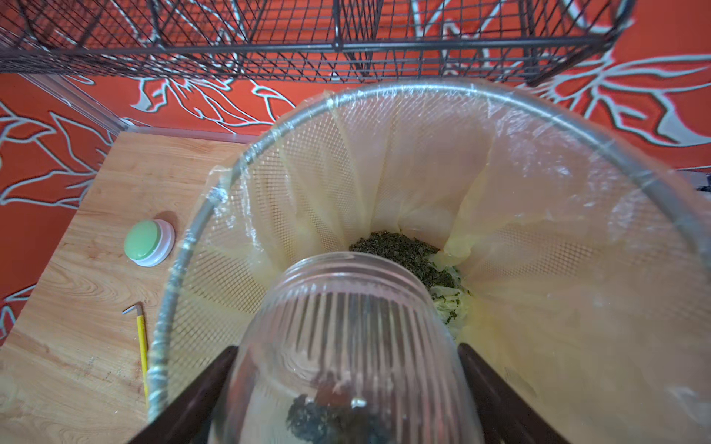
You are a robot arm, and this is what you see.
Distance of the lined grey bin at 500,96 from the lens, in mm? Leave out the unit. 141
Distance of the green-topped round cap at 149,242 from the lens, in mm? Leave out the unit. 465
Distance of the yellow-handled hex key at 141,345 from the lens, in mm? Leave out the unit. 425
Distance of point 330,188 from the lens, in mm? Leave out the unit. 228
Distance of point 153,130 from the lens, in mm? Leave out the unit. 619
